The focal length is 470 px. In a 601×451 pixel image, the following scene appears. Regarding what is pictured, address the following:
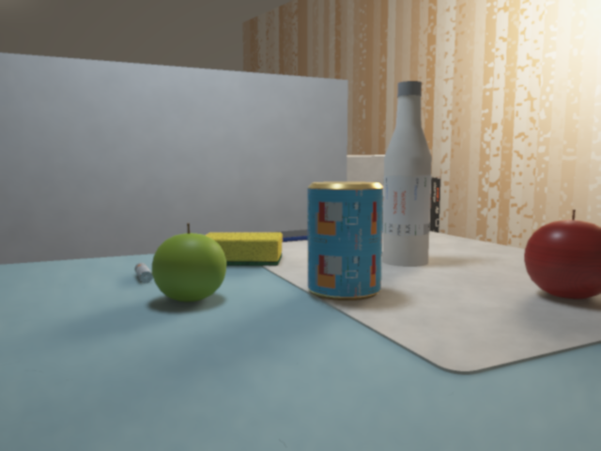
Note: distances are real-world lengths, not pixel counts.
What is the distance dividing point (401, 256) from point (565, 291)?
0.660 feet

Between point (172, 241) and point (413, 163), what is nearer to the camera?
point (172, 241)

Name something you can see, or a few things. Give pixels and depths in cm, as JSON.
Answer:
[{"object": "sponge", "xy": [250, 247], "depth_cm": 59.2}, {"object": "bottle", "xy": [407, 184], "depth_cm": 57.7}, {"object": "can", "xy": [345, 240], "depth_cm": 42.9}]

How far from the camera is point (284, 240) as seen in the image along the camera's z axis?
30.69 inches

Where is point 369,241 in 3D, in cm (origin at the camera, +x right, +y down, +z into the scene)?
(6.4, 1.4, 43.5)

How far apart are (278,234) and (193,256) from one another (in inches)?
8.97

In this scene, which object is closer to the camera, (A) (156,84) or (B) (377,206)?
(B) (377,206)

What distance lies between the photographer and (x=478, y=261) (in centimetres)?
62.0

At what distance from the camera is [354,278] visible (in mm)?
434

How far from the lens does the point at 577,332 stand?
1.166ft

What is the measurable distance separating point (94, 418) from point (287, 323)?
0.571 ft

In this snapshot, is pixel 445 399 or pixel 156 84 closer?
pixel 445 399

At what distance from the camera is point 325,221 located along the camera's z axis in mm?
433

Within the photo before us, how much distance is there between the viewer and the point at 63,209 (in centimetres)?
95.8

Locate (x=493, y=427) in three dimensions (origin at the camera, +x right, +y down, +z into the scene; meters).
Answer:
(0.095, 0.100, 0.230)

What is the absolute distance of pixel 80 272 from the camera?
22.43 inches

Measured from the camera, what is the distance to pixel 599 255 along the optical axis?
1.340 feet

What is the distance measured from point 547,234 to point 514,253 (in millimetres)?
261
